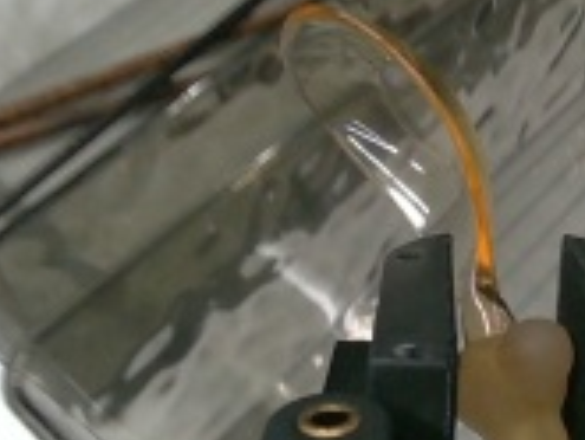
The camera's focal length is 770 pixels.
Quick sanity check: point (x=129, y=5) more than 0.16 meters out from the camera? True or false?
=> true
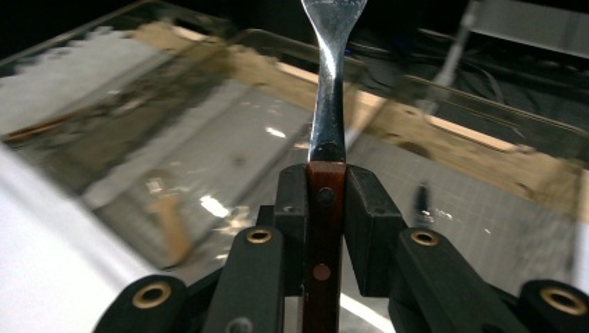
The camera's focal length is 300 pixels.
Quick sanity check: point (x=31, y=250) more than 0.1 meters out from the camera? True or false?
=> true
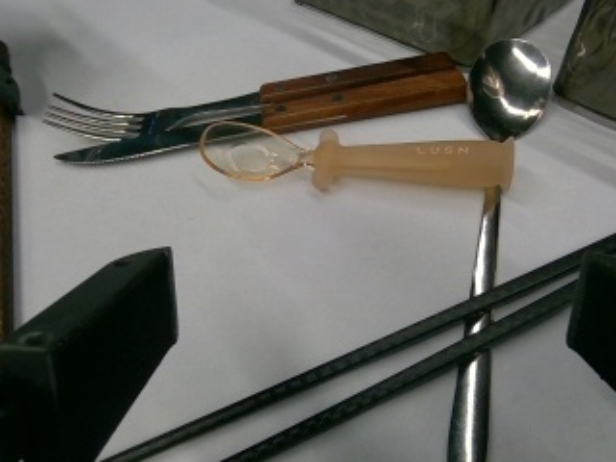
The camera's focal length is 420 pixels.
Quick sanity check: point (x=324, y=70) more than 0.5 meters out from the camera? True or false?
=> false
